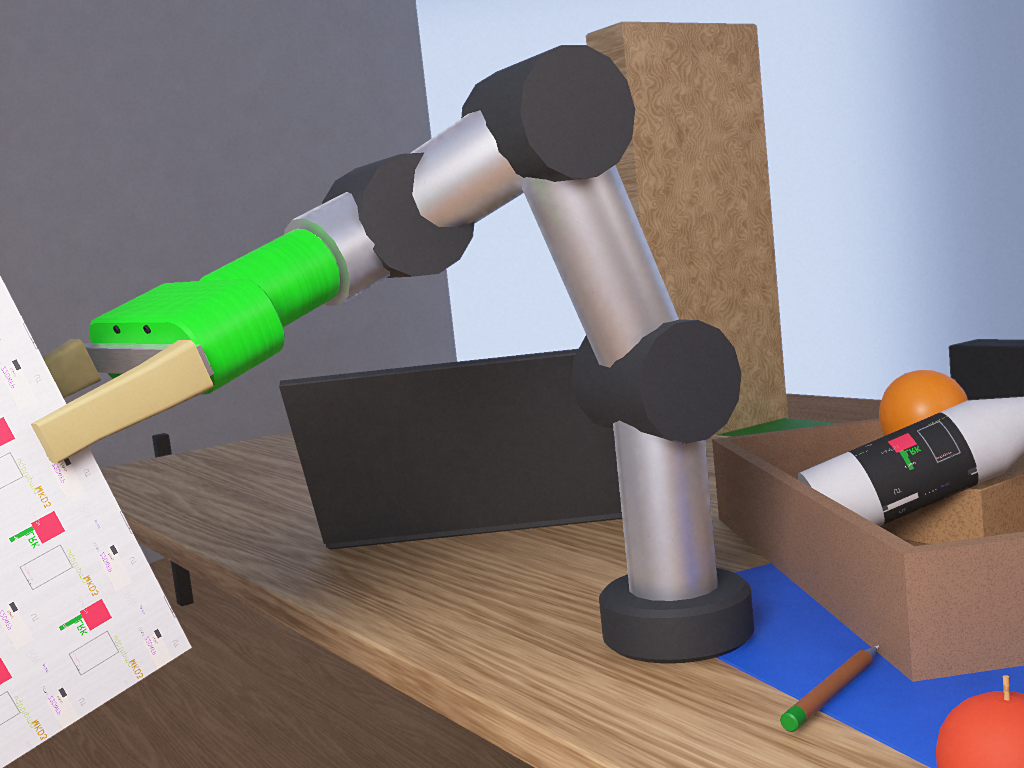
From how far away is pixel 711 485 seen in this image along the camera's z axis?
1.191m

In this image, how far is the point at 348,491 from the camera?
1.054 meters

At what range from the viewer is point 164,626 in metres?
0.582

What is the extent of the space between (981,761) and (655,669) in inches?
10.43

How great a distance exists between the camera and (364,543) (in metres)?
1.095

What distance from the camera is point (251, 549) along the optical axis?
1.132 m

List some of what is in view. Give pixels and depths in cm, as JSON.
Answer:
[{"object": "laptop", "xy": [450, 450], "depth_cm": 102.9}]

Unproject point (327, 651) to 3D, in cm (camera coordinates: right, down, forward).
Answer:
(-52.1, 75.6, 322.4)

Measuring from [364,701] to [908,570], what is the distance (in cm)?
236.9

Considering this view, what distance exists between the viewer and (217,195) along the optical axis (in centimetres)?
480.8

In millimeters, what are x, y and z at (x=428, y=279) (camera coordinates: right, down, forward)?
(-446, -559, 6100)

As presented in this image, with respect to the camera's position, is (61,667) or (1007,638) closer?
(61,667)

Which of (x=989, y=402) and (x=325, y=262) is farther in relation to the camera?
(x=989, y=402)

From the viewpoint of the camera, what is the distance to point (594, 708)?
26.21 inches

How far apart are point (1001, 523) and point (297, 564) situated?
0.604 meters

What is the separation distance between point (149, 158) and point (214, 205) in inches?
14.53

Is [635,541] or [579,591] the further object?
[579,591]

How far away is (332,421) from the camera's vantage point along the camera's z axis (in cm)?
100.1
